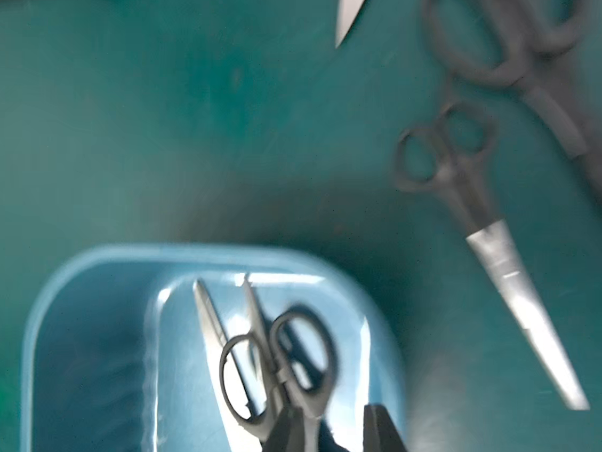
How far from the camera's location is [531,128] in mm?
173

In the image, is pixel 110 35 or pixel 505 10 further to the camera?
pixel 110 35

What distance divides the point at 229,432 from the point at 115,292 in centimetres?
10.0

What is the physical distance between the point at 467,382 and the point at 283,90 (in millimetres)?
177

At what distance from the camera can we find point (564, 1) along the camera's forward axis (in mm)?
170

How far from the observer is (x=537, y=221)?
6.80 inches

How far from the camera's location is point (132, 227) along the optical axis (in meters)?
0.230

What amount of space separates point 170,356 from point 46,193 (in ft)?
0.430

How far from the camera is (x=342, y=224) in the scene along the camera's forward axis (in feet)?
0.645

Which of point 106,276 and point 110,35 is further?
point 110,35

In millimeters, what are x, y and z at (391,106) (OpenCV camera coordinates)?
(49, -60, 190)

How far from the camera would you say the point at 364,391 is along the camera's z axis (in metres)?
0.193

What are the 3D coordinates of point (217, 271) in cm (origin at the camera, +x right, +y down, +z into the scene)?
(-4.8, 2.5, 21.4)

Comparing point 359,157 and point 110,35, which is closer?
point 359,157

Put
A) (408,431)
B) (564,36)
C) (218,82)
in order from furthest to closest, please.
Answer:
1. (218,82)
2. (408,431)
3. (564,36)

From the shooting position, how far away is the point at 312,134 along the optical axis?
0.660 ft

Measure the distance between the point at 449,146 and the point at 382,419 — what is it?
0.145m

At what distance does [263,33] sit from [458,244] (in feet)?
0.506

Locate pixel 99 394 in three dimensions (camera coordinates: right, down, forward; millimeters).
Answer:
(-104, 82, 191)

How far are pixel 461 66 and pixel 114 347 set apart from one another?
0.230m

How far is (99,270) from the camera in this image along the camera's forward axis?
163 millimetres

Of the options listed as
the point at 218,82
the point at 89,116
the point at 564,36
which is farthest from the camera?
the point at 89,116

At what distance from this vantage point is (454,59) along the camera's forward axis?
0.182 meters
